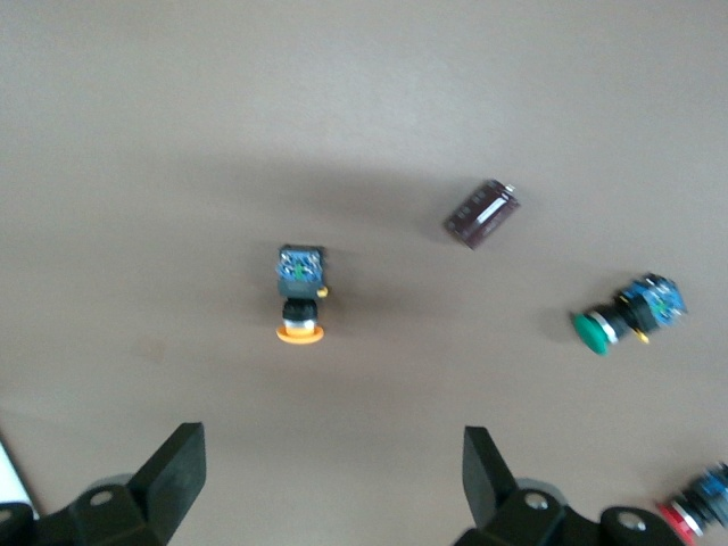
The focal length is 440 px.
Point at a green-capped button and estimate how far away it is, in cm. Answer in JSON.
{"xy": [627, 316], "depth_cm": 36.3}
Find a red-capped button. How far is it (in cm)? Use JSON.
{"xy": [694, 513], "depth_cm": 41.9}
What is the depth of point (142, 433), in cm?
43.0
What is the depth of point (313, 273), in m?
0.352
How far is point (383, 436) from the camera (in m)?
0.424
